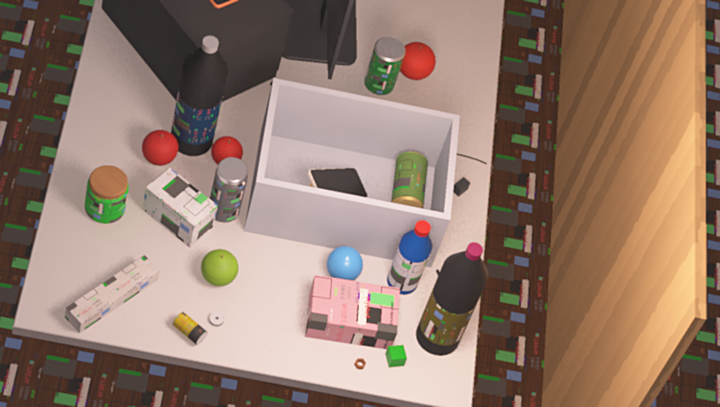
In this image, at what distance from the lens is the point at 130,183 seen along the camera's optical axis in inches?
150.02

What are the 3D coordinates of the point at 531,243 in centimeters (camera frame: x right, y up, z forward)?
(41.8, -9.8, 467.8)

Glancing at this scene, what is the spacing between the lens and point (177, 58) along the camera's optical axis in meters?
3.860

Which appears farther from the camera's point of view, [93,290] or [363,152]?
[363,152]

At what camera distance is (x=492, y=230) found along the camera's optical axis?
184.20 inches

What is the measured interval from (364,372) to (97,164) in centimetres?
68.3

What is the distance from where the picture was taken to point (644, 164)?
12.761 feet

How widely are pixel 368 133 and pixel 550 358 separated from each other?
0.835 m

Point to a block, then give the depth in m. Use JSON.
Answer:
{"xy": [461, 186], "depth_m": 3.930}

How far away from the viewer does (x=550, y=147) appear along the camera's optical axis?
486.1 centimetres

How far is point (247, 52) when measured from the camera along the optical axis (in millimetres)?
3876

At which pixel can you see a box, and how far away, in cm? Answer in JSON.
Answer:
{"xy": [111, 293], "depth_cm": 361.3}

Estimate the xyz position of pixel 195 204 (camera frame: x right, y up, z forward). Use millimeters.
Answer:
(-318, -2, 3716)

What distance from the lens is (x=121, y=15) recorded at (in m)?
3.987

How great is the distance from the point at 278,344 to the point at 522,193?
4.157ft

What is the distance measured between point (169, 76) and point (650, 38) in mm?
1014

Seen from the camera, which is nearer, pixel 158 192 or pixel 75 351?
pixel 158 192

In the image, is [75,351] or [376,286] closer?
[376,286]

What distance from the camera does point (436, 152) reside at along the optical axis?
12.894 feet
